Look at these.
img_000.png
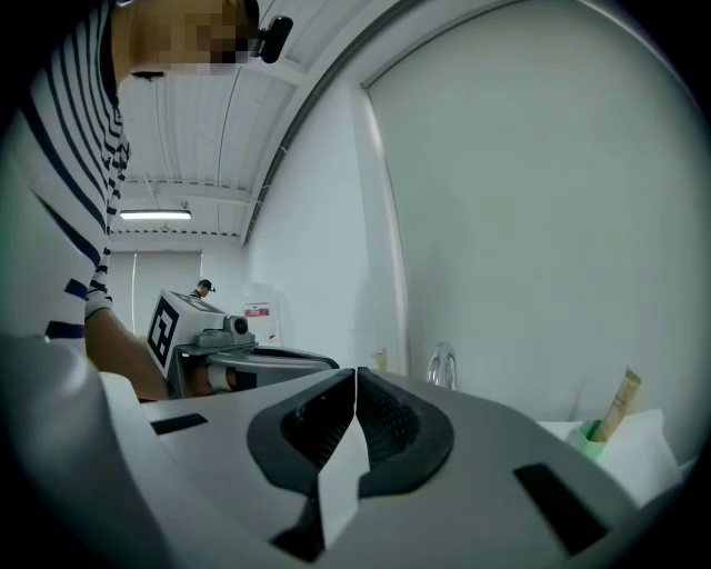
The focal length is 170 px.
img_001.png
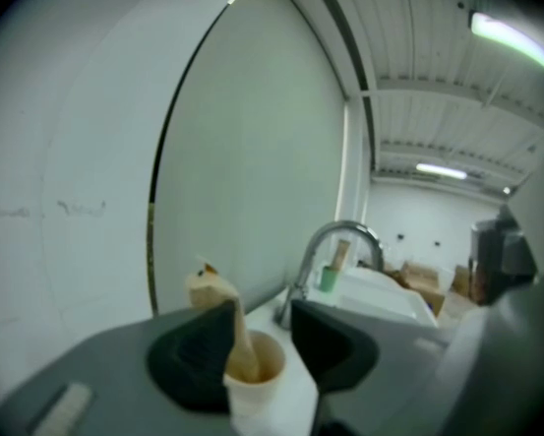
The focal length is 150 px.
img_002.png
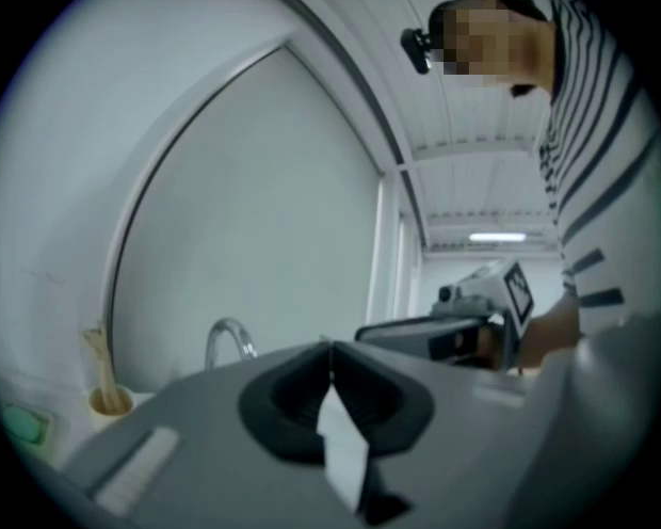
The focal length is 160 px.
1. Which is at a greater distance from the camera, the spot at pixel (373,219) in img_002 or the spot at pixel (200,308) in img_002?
The farther one is the spot at pixel (373,219) in img_002.
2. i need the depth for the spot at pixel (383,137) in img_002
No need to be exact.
1276 mm from the camera.
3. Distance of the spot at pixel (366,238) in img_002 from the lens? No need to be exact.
It's about 1325 mm away.
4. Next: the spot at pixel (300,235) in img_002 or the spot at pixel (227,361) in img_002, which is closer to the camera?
the spot at pixel (227,361) in img_002
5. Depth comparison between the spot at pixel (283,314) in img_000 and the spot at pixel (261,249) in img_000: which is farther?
Farther: the spot at pixel (261,249) in img_000
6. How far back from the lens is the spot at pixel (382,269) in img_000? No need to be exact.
Looks like 572 mm.
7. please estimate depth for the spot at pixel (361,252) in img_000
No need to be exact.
I'd say 551 mm.
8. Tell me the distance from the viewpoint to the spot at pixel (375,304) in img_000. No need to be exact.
Maybe 528 mm.
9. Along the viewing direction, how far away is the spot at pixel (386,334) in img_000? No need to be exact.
Maybe 547 mm.
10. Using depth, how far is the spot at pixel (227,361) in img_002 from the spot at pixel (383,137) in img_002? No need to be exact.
Approximately 1966 mm.
